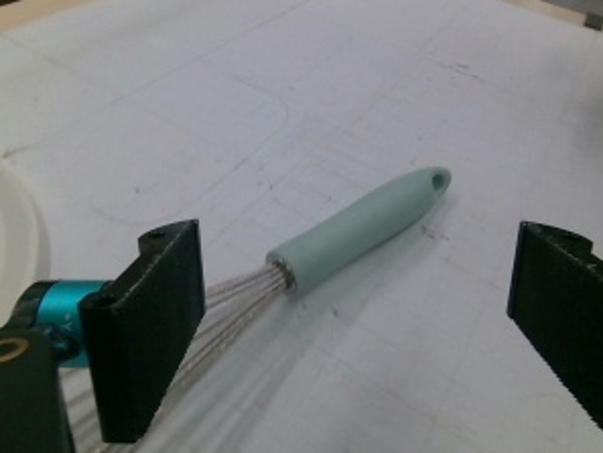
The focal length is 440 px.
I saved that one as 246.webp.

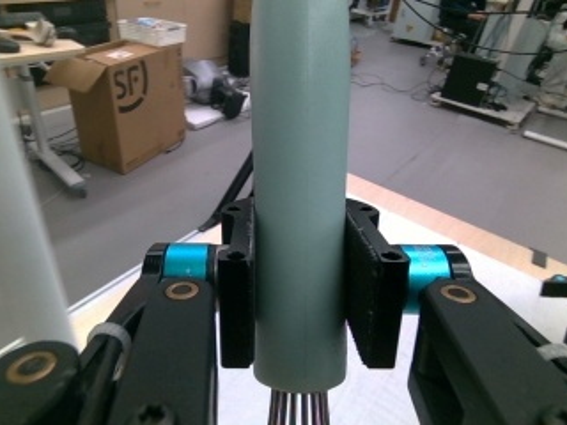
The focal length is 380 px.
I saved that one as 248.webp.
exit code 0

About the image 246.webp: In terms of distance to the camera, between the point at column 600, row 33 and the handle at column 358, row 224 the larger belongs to the point at column 600, row 33.
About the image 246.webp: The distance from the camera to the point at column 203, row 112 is 28.6 cm.
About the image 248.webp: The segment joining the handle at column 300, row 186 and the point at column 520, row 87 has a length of 401.2 cm.
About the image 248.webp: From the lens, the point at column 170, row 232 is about 154.9 cm away.
